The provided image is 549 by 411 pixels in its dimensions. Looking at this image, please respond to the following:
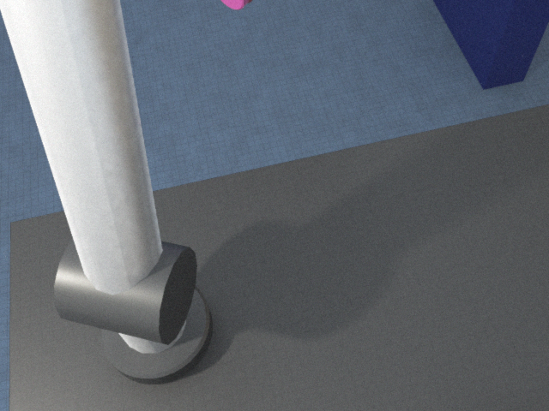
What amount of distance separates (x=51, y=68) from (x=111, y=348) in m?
0.41

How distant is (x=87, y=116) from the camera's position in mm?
443

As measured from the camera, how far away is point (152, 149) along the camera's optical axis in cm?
204.0

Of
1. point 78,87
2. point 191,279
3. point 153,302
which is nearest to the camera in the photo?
point 78,87

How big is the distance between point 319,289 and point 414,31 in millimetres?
1746

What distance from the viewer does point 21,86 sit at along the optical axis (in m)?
2.23

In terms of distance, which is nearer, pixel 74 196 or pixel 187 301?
pixel 74 196

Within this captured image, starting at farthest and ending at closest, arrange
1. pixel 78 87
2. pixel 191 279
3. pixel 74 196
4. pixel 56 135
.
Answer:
pixel 191 279 → pixel 74 196 → pixel 56 135 → pixel 78 87

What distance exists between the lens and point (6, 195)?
6.472 ft

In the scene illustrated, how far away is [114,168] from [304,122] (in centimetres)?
161.8

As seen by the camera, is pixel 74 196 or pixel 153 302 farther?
pixel 153 302

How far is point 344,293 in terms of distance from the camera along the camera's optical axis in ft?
2.56

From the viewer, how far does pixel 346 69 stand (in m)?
2.19

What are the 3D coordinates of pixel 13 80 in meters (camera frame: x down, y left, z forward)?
(-0.469, 0.982, 2.247)

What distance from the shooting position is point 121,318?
0.59 meters

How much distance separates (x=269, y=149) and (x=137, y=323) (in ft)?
4.79

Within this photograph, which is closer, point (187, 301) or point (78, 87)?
point (78, 87)

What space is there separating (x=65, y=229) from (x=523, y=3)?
1.54m

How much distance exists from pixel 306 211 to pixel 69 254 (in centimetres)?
35.4

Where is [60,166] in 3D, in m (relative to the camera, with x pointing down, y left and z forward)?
(-0.031, 0.172, 0.480)

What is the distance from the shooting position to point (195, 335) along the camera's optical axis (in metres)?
0.72

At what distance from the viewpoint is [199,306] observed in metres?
0.74

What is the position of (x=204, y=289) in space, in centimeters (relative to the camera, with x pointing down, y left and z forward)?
(11.3, 9.3, 79.3)
